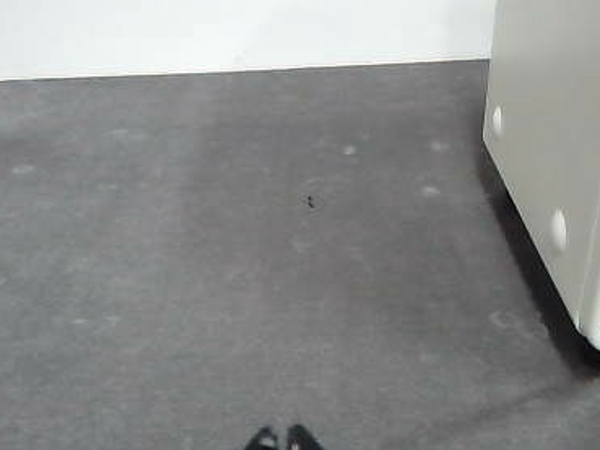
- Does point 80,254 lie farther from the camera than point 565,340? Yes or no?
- Yes.
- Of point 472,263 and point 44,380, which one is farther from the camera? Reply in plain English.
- Probably point 472,263.
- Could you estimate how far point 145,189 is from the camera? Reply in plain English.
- The camera is 49.4cm from point 145,189.
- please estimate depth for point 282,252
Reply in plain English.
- The camera is 41.2cm from point 282,252.
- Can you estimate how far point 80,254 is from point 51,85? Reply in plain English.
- They're about 32.8cm apart.
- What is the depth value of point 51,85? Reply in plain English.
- That's 69.5cm.
